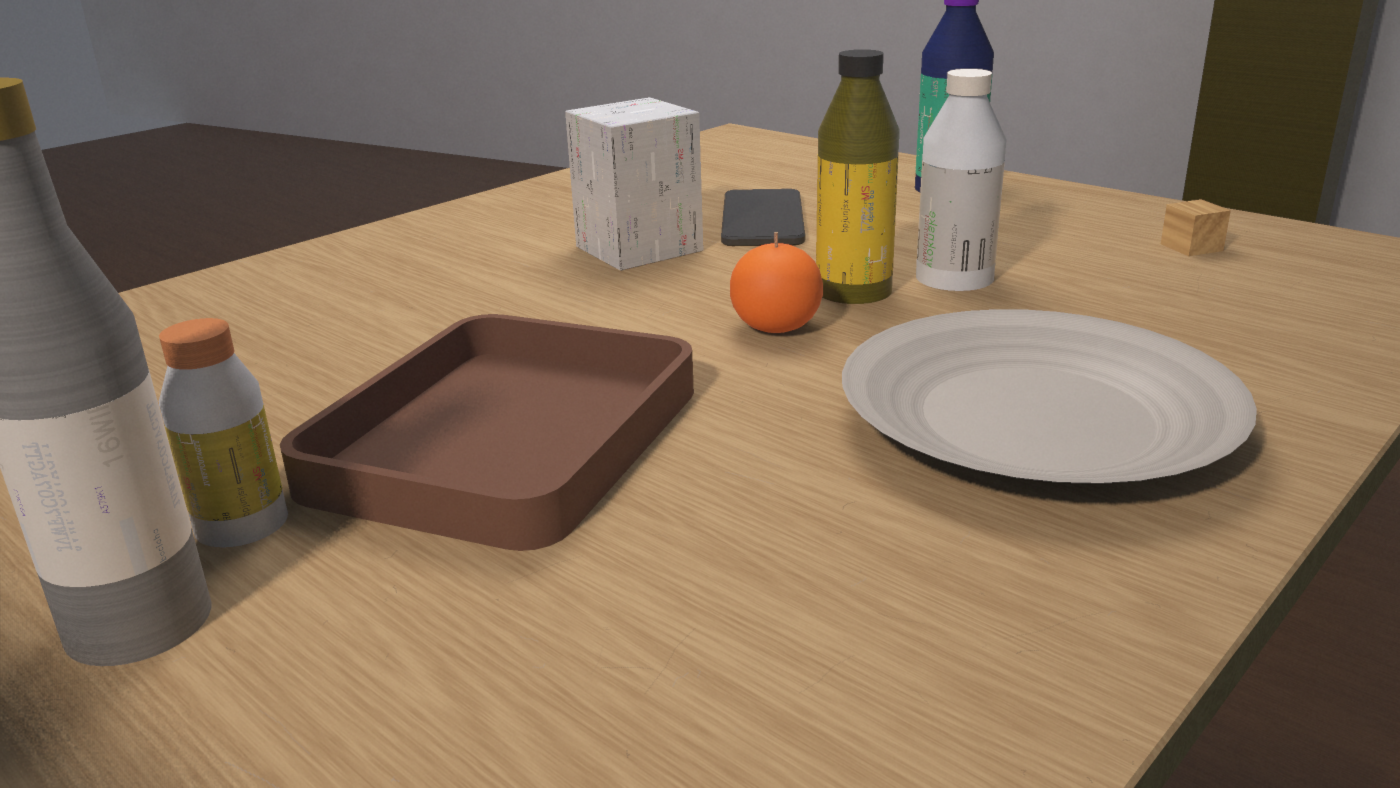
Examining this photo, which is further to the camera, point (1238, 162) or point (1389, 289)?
point (1238, 162)

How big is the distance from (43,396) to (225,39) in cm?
450.1

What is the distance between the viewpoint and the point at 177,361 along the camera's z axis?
51.0cm

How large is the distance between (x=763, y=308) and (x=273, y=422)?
0.31 m

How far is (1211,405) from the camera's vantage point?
613mm

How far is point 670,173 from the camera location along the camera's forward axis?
0.88 metres

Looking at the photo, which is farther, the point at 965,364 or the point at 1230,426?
the point at 965,364

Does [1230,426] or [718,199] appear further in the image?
[718,199]

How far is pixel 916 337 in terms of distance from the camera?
0.70 meters

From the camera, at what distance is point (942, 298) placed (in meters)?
0.81

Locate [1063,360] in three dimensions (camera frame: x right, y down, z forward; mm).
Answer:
(224, -21, 692)

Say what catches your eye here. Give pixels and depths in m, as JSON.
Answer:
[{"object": "cube", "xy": [1195, 227], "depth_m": 0.866}, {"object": "tray", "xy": [492, 430], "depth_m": 0.640}]

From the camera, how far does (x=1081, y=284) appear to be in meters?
0.83

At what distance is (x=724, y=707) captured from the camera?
43.3cm

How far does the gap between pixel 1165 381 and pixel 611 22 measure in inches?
123.95

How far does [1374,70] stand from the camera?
2.61m

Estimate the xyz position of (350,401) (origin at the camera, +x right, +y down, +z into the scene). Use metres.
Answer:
(-0.194, 0.004, 0.624)

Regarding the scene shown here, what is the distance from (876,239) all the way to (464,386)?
0.994 feet
